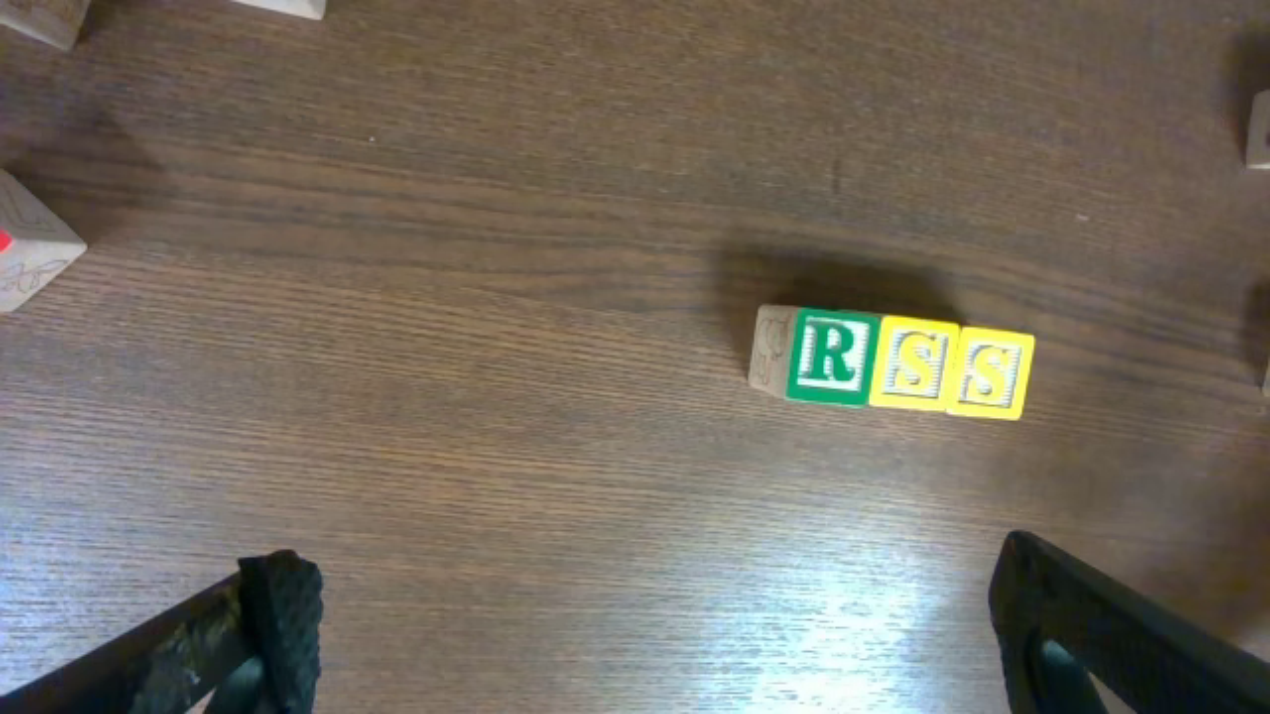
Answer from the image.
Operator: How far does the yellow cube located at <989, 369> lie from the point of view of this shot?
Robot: 220 millimeters
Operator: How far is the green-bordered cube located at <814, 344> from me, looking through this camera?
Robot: 205 millimeters
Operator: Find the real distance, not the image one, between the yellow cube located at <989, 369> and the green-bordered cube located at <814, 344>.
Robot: 67 millimeters
